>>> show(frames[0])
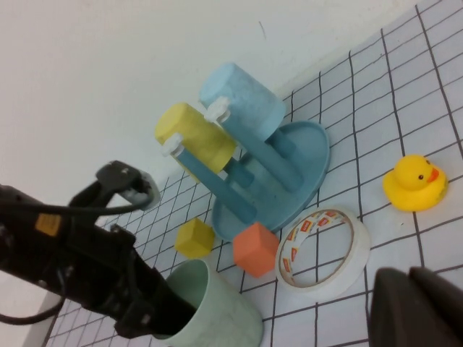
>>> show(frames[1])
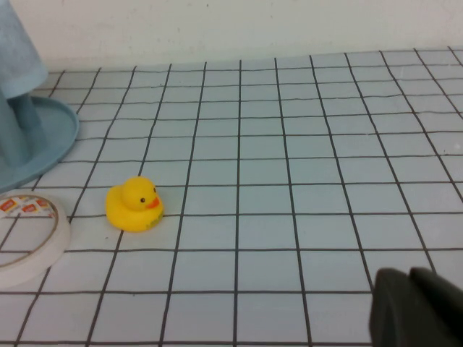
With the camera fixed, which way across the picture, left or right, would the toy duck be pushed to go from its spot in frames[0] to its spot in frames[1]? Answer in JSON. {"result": "left"}
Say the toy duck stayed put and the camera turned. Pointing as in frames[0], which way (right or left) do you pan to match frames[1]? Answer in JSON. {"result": "right"}
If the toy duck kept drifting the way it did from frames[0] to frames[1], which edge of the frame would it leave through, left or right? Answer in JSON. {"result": "left"}
